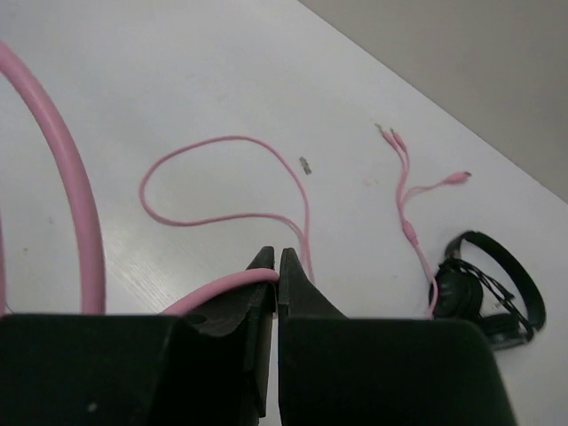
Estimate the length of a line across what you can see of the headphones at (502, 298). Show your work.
True size ≈ 15.8 cm
Endpoints: (440, 266), (545, 321)
Apparent size = √((545 - 440)² + (321 - 266)²) = 119 px
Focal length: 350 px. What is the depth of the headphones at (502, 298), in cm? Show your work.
Depth = focal length × true size / apparent size = 350 × 15.8 / 119 = 46.5 cm
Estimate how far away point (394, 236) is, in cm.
50.2
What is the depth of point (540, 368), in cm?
45.6
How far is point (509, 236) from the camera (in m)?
0.548
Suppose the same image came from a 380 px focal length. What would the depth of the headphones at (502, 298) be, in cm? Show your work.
Depth = focal length × true size / apparent size = 380 × 15.8 / 119 = 50.5 cm
